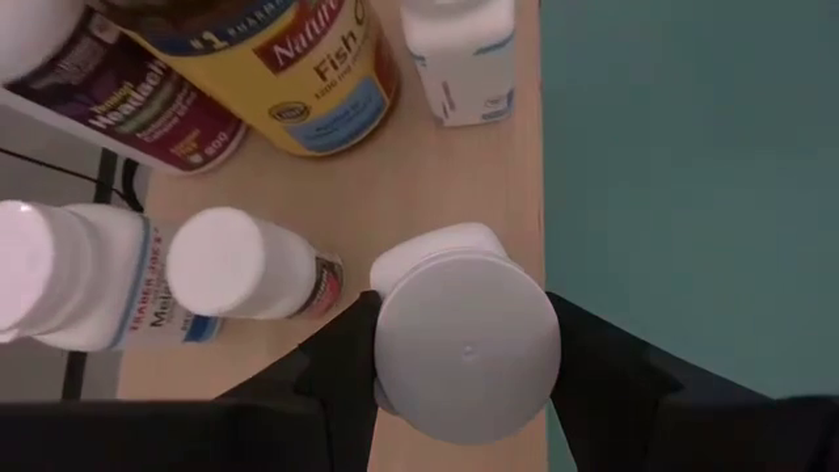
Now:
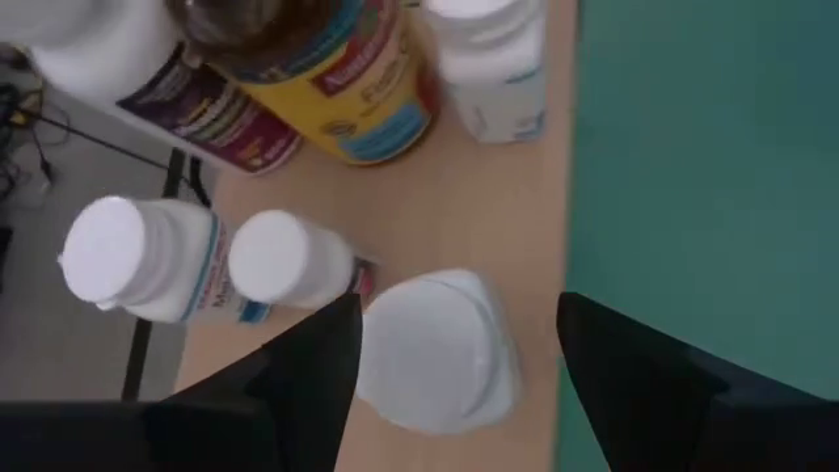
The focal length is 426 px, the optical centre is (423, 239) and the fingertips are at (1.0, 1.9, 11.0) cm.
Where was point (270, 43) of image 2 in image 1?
[203, 6]
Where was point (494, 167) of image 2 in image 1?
[463, 150]
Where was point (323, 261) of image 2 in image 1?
[282, 261]
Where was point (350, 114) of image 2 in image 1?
[303, 94]
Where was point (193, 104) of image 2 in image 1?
[109, 88]
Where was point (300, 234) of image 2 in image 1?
[253, 230]
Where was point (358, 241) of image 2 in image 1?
[317, 240]
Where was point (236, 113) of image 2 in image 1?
[166, 100]
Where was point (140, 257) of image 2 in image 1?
[50, 275]
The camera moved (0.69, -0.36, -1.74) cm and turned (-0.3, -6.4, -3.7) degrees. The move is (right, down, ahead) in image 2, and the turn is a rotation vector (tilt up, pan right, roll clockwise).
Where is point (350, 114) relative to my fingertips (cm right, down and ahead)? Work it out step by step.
In image 1: (303, 94)
Lens distortion: small
With the camera's turn undone = (303, 94) rotated by (0.3, 6.4, 3.7) degrees = (362, 89)
Disparity in y = 89 - 114 = -25 px
Pixels from centre = 89 - 239 = -150 px
Depth = (focal length · move down - pixels from centre · move ahead) / disparity = (426 · (-0.36) - (-150) · (-1.74)) / (-25) = (-153.36 - 261) / (-25) = -414.36 / (-25) = 16.6 cm
Right of the camera = (x - centre x) · depth / focal length = (350 - 423) · 16.6 / 426 = -2.8 cm
Down from the camera = (y - centre y) · depth / focal length = (114 - 239) · 16.6 / 426 = -4.9 cm
Offset = (right, down, depth) - fingertips = (-2.8, -4.9, 16.6) - (1.0, 1.9, 11.0) = (-3.8, -6.8, 5.6) cm
Is that point where the fingertips would close? no
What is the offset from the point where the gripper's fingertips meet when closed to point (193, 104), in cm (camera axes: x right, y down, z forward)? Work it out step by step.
In image 1: (109, 88)
Lens distortion: small
With the camera's turn undone = (109, 88) rotated by (0.3, 6.4, 3.7) degrees = (186, 79)
Disparity in y = 79 - 104 = -25 px
Pixels from centre = 79 - 239 = -160 px
Depth = (focal length · move down - pixels from centre · move ahead) / disparity = (426 · (-0.36) - (-160) · (-1.74)) / (-25) = (-153.36 - 278.4) / (-25) = -431.76 / (-25) = 17.3 cm
Right of the camera = (x - centre x) · depth / focal length = (193 - 423) · 17.3 / 426 = -9.3 cm
Down from the camera = (y - centre y) · depth / focal length = (104 - 239) · 17.3 / 426 = -5.5 cm
Offset = (right, down, depth) - fingertips = (-9.3, -5.5, 17.3) - (1.0, 1.9, 11.0) = (-10.3, -7.4, 6.3) cm
Is that point where the fingertips would close? no
